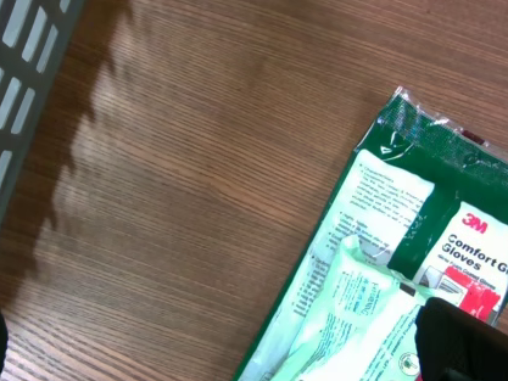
1. How far laterally do the gripper fingers have to travel to be aligned with the green-edged plastic packet located at <447, 207>?
A: left 152 mm
B: right 152 mm
B
2. Tell me whether the jaws would still fall short of the green-edged plastic packet located at <447, 207> once pushed 100 mm along their axis.
A: No
B: Yes
B
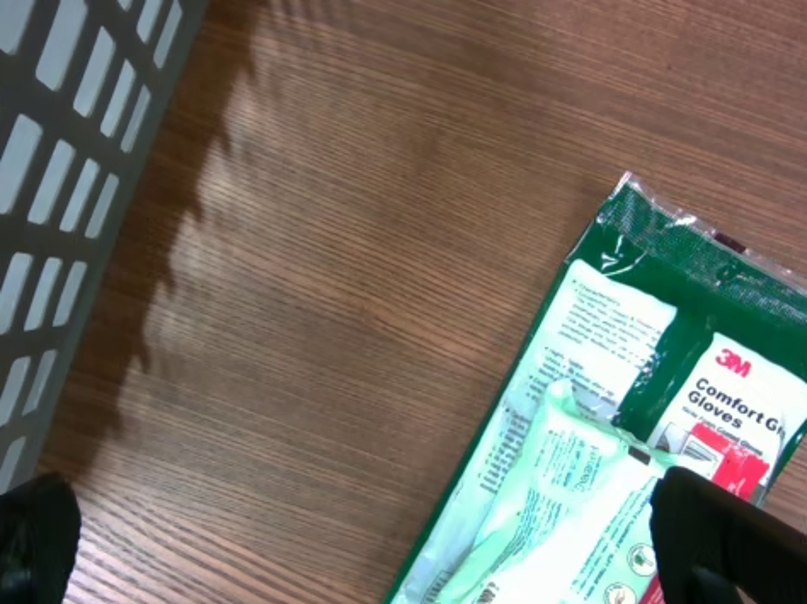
3. How far laterally do the gripper fingers have to travel to be aligned with the green-edged plastic packet located at <695, 341>?
A: right 152 mm
B: left 152 mm
A
4. Tell me whether the jaws would still fall short of the green-edged plastic packet located at <695, 341> once pushed 300 mm along their axis.
A: Yes
B: No
B
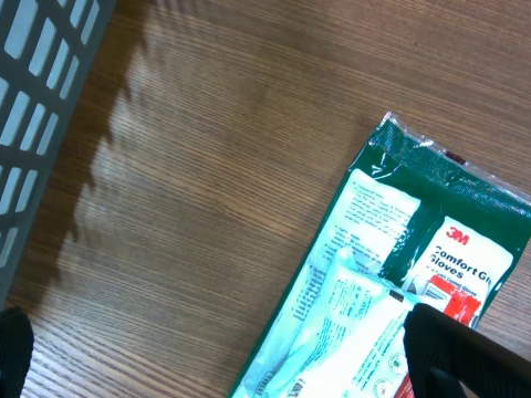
5. How far laterally do the gripper fingers have to travel to be aligned with the green-edged plastic packet?
A: right 149 mm
B: left 149 mm
A
6. Tell me whether the jaws would still fall short of the green-edged plastic packet once pushed 70 mm along their axis.
A: No
B: Yes
B
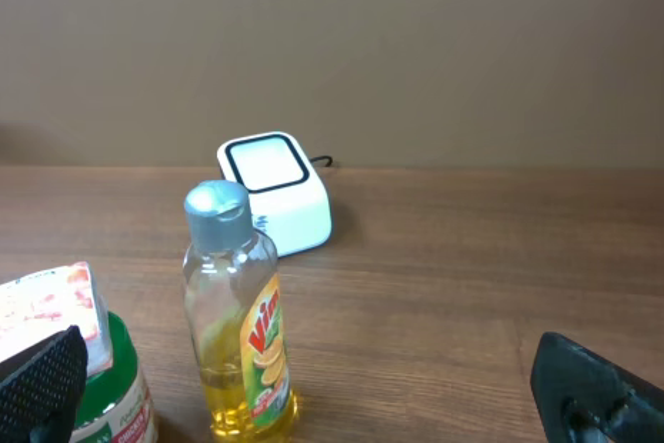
7. How far laterally do the gripper fingers have to travel to be aligned with the bottle located at <233, 302>?
A: right 38 mm
B: left 38 mm
B
8. Tell me whether the jaws would still fall short of the bottle located at <233, 302> once pushed 200 mm along their axis.
A: Yes
B: No
B
